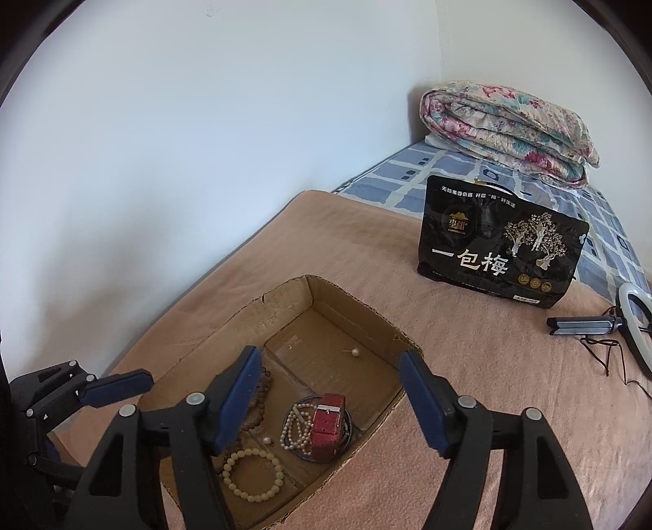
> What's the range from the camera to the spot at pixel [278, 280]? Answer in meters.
0.373 m
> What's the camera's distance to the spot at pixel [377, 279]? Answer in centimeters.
35.5 cm
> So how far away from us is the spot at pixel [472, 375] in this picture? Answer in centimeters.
23.8 cm
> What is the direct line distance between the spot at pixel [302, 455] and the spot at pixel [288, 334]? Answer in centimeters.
14.3 cm
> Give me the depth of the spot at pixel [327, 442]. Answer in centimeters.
16.8 cm
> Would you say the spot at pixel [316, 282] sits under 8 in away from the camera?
no
